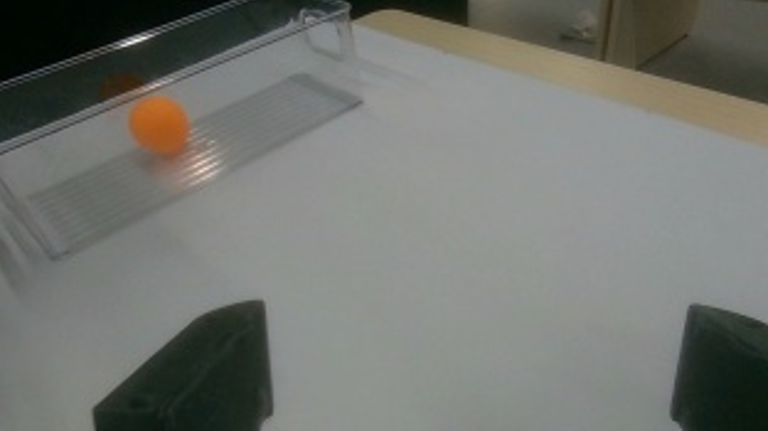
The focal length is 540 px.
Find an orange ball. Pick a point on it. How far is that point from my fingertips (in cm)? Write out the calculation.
Where the fingertips would meet: pixel (464, 334), depth ≈ 11.2 cm
Orange ball: pixel (161, 126), depth ≈ 33.3 cm
Ahead = object depth − fingertip depth = 33.3 − 11.2 = 22.1 cm
Right of the fingertips ≈ -17.2 cm
Down from the fingertips ≈ -11.3 cm
Total distance = √(ahead² + right² + down²) = √(22.1² + (-17.2)² + (-11.3)²) = 30.2 cm
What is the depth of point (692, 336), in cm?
9.2
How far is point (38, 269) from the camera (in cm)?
32.3
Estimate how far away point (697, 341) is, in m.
0.091
